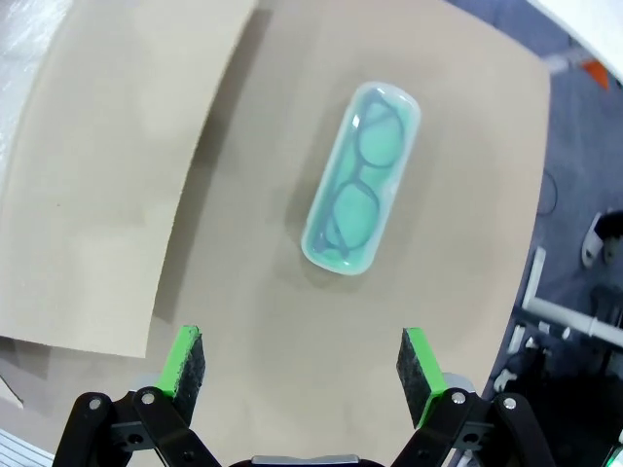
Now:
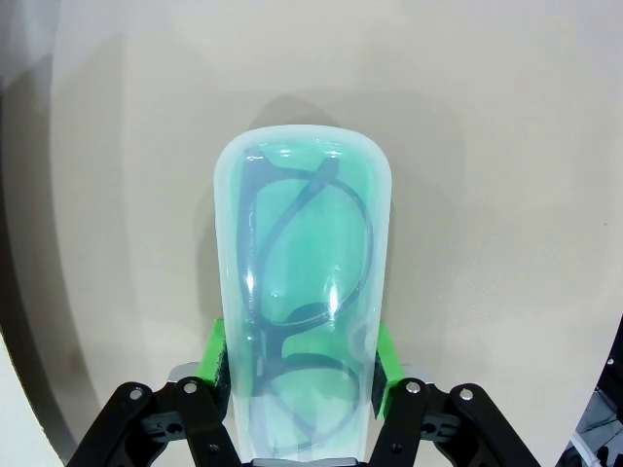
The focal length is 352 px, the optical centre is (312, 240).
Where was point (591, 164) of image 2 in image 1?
[506, 162]
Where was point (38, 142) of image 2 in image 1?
[249, 45]
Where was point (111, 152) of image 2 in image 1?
[296, 70]
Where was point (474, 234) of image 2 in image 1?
[446, 171]
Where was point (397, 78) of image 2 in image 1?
[428, 94]
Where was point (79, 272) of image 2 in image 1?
[240, 120]
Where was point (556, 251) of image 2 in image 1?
[484, 198]
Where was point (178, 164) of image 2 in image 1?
[329, 90]
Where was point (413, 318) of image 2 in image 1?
[412, 204]
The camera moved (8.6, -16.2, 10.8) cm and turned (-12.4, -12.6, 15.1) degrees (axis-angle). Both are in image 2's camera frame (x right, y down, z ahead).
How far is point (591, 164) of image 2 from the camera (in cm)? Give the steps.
In image 1: (506, 162)
Lens distortion: too large to triangulate
Depth by eye: about 13.5 cm
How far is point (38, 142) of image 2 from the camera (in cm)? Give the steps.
In image 1: (249, 45)
Lens distortion: too large to triangulate
Depth by eye: about 13.1 cm
